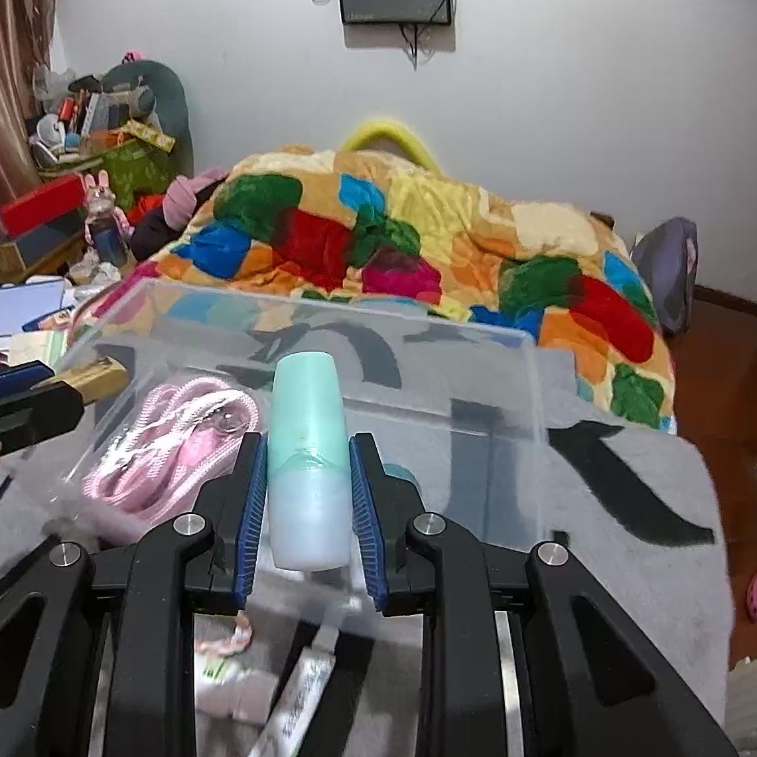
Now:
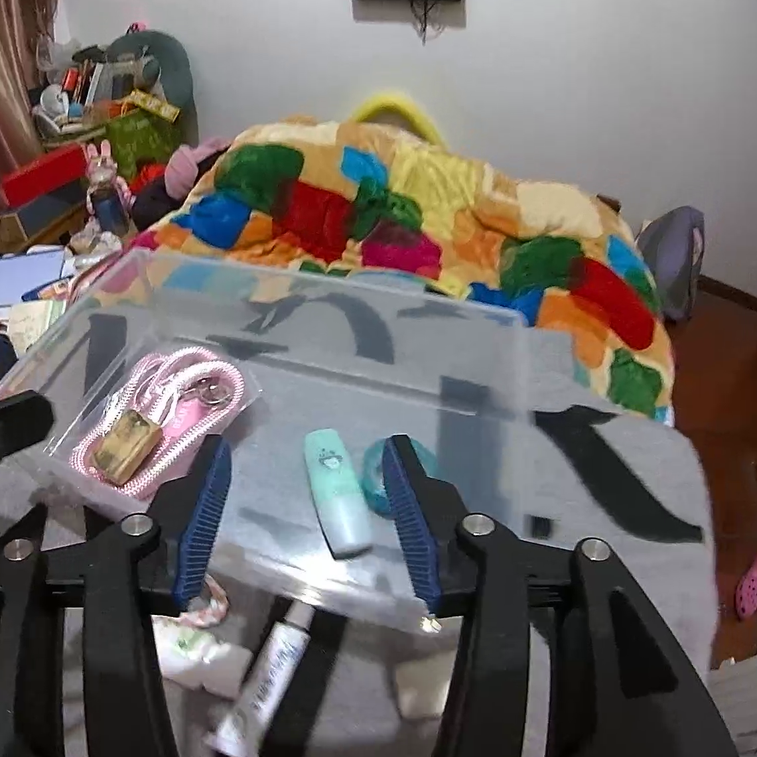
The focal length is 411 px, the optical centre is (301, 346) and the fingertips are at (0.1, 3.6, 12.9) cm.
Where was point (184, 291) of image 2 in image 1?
[187, 322]
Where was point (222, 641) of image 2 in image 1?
[249, 668]
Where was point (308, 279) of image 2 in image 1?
[313, 306]
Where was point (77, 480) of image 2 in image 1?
[92, 509]
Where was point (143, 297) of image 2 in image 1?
[147, 327]
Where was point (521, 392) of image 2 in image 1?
[532, 411]
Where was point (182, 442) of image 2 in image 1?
[199, 470]
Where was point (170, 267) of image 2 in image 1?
[173, 297]
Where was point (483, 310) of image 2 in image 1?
[490, 331]
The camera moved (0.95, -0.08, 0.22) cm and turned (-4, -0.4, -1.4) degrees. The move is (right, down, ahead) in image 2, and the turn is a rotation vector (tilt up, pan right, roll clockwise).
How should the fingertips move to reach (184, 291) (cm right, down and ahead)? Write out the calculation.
Match in image 1: (187, 322)
Lens distortion: too large to triangulate
Estimated depth ~ 27.3 cm
Right of the camera ~ -8.0 cm
Down from the camera ~ -3.8 cm
From the fingertips = (right, down, depth) - fingertips = (-8.0, -3.8, 27.3) - (0.1, 3.6, 12.9) = (-8.1, -7.4, 14.4) cm
Is that point where the fingertips would close? no
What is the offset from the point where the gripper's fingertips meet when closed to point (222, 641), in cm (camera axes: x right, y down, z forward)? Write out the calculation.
Match in image 1: (249, 668)
Lens distortion: too large to triangulate
Estimated depth ~ 14.0 cm
Right of the camera ~ -3.4 cm
Down from the camera ~ 12.6 cm
From the fingertips = (right, down, depth) - fingertips = (-3.4, 12.6, 14.0) - (0.1, 3.6, 12.9) = (-3.5, 9.0, 1.1) cm
Is that point where the fingertips would close? no
